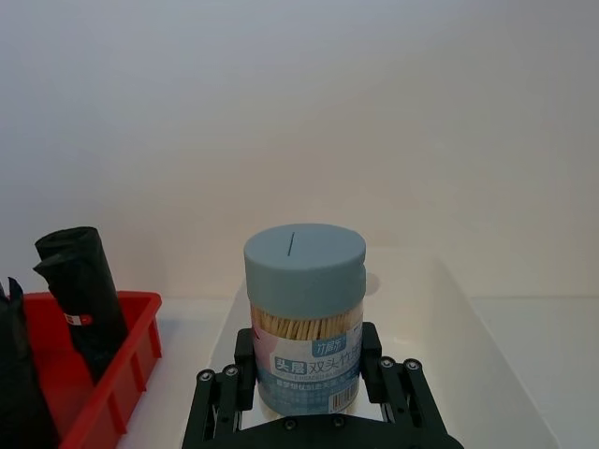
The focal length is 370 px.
| the point at (125, 297) rearward offset from the point at (261, 358) | 25.9 cm |
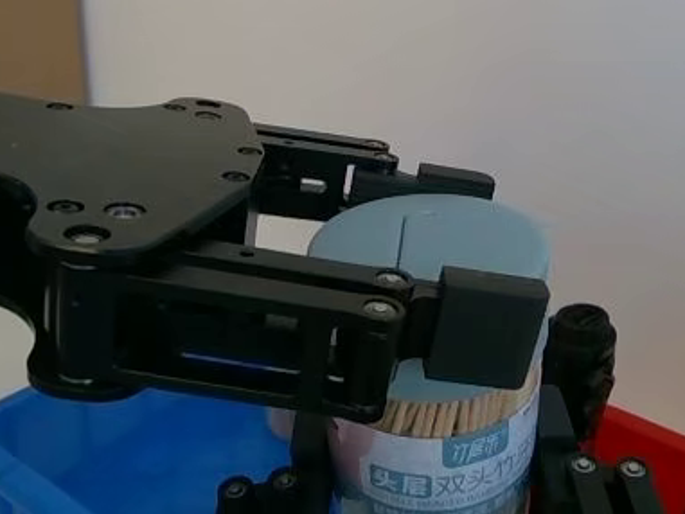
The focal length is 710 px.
| the point at (493, 450) rearward offset from the point at (297, 315) | 3.0 cm |
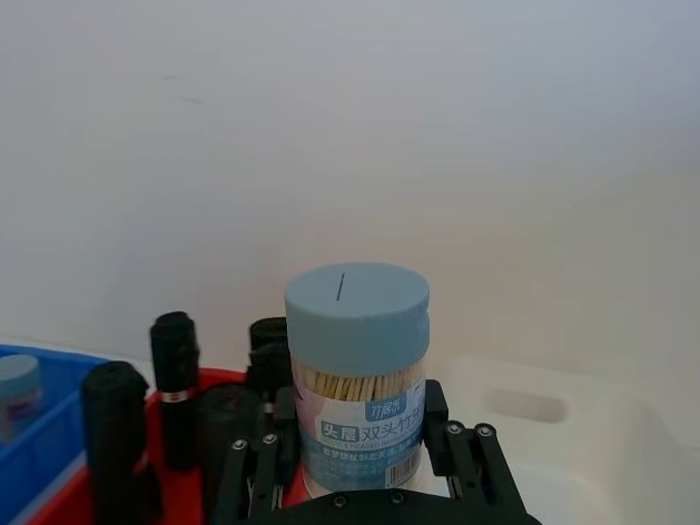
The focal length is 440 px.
| the point at (443, 248) rearward offset from the point at (201, 484) | 19.4 cm |
